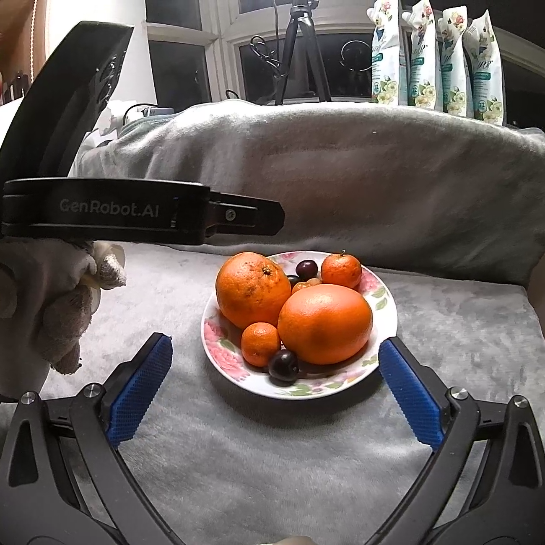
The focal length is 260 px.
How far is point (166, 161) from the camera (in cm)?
32.2
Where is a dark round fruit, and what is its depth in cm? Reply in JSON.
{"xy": [284, 366], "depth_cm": 17.7}
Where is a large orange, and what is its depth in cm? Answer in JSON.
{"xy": [326, 320], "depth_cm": 17.6}
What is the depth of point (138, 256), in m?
0.400
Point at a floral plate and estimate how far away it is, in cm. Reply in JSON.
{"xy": [221, 337], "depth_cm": 22.2}
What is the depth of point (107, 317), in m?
0.286
